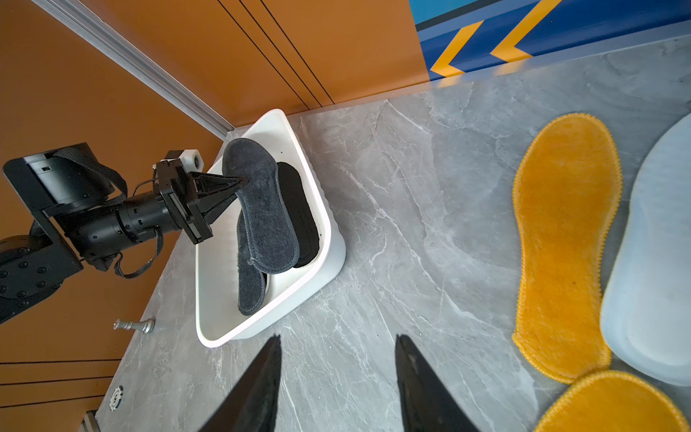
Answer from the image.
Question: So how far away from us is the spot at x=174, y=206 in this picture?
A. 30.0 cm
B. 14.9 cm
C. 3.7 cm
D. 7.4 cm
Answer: A.

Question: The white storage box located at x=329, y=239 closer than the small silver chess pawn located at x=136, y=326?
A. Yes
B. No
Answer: A.

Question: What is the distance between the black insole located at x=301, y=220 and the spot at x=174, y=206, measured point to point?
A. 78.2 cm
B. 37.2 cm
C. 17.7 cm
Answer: C.

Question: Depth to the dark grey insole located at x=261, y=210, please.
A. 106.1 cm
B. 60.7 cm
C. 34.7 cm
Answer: C.

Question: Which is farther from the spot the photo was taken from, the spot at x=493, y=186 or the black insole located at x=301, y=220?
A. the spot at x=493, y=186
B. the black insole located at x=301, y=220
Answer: B.

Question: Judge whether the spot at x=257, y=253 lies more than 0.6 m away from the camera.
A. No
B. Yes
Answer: A.

